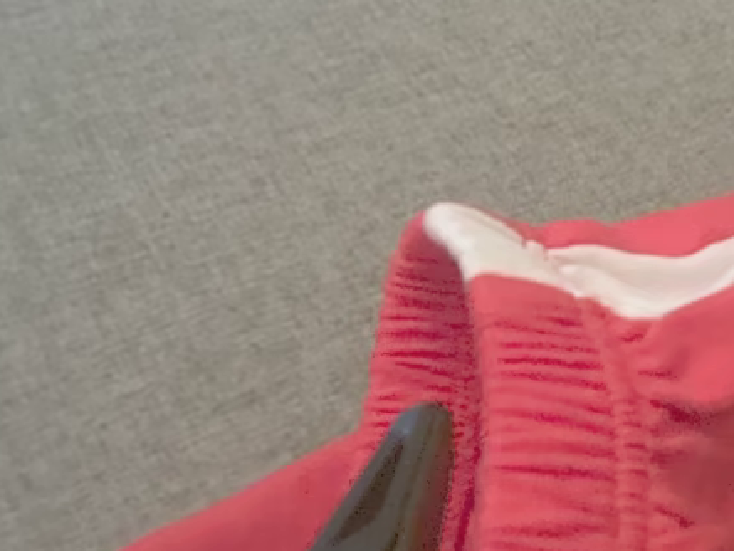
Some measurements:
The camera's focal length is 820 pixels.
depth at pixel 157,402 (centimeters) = 14.1
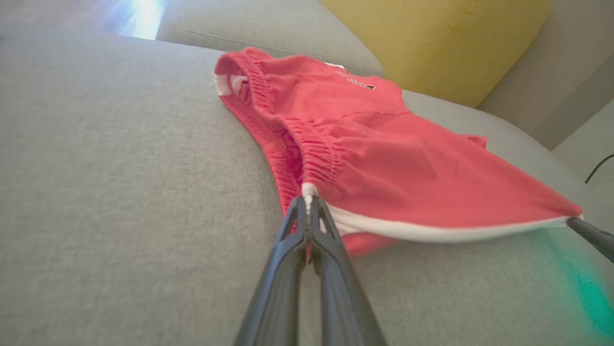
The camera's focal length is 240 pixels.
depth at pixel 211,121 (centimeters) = 19.9
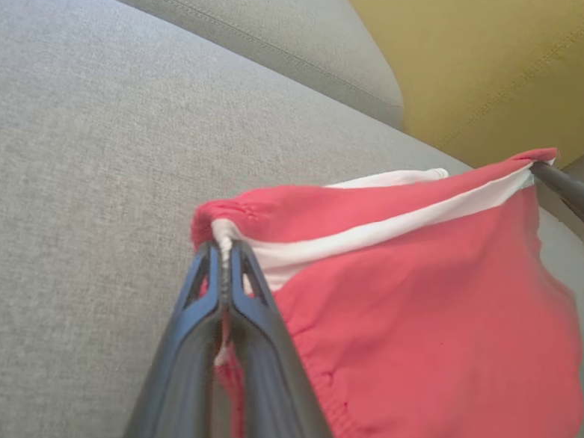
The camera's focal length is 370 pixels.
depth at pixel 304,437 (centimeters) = 5.6
